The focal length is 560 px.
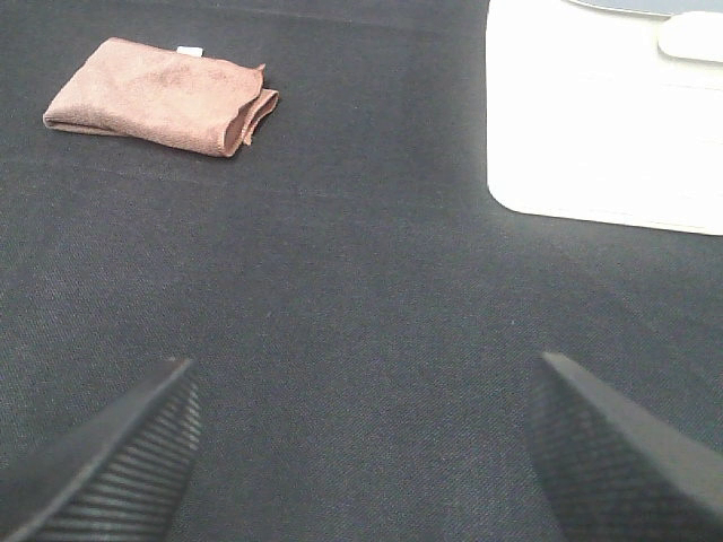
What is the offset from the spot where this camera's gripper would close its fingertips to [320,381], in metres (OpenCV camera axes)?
(-0.028, 0.057, 0.263)

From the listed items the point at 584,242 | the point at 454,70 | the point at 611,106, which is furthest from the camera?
the point at 454,70

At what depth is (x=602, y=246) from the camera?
1.527 feet

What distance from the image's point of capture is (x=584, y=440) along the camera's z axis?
0.313ft

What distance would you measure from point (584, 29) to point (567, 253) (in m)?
0.19

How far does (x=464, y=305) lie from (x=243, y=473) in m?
0.19

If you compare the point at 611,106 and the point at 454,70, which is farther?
the point at 454,70

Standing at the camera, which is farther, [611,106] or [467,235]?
[467,235]

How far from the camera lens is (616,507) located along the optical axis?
0.09 meters

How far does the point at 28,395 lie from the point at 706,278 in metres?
0.50

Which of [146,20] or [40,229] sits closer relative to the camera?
[40,229]

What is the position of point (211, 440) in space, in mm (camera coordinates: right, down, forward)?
(-94, 118, 355)

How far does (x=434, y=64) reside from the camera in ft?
2.06

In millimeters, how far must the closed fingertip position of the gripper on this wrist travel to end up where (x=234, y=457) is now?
260

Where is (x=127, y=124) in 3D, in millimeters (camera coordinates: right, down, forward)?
(-214, -116, 520)

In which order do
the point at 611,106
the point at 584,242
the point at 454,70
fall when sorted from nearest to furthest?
the point at 611,106
the point at 584,242
the point at 454,70

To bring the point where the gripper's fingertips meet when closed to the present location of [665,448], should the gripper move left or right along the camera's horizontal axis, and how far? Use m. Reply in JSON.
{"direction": "right", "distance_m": 0.043}

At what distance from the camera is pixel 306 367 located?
389 millimetres

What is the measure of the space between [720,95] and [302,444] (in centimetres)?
33.5

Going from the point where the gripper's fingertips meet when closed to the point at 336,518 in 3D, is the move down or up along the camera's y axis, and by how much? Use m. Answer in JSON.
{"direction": "down", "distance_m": 0.123}

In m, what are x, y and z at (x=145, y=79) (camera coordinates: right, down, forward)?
(-0.212, -0.168, 0.557)

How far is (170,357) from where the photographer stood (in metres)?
0.39

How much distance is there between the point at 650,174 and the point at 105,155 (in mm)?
457

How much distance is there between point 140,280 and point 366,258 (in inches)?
6.85

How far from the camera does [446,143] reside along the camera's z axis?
0.54m

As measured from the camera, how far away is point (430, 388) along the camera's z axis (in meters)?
0.38

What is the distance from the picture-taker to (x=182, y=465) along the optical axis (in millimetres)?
108
